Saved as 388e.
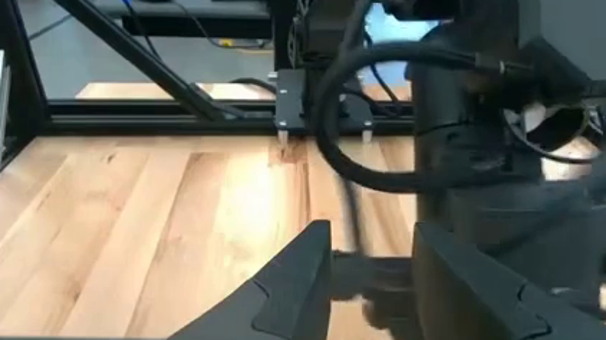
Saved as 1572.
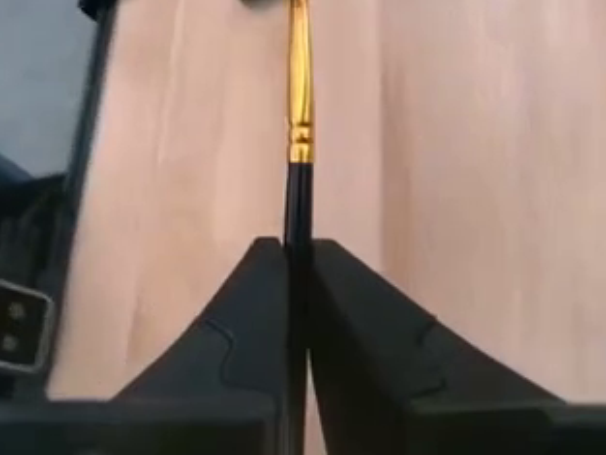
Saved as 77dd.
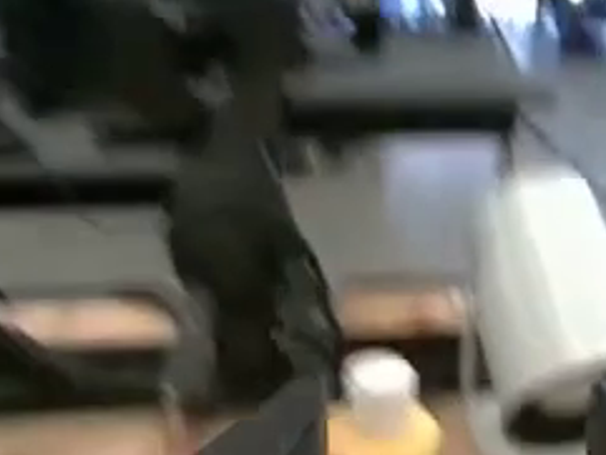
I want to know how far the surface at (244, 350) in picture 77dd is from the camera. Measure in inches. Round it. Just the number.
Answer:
23
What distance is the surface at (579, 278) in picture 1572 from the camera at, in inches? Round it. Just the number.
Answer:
10
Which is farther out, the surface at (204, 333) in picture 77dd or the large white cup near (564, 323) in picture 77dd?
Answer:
surface at (204, 333) in picture 77dd
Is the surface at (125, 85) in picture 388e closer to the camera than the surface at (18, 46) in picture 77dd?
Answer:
no
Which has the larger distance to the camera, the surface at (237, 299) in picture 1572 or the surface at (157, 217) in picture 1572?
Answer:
surface at (157, 217) in picture 1572
